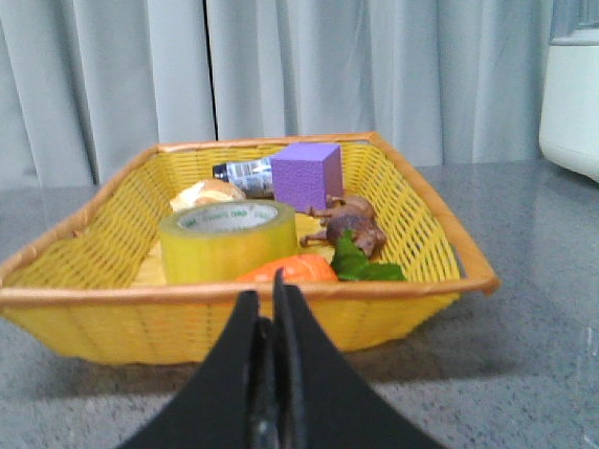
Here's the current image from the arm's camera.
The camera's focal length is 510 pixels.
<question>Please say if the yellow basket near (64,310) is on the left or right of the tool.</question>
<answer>left</answer>
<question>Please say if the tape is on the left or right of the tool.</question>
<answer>left</answer>
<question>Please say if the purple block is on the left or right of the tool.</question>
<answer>right</answer>
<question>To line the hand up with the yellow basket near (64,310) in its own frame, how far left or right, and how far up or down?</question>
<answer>11.2 cm to the left, then 9.3 cm down</answer>
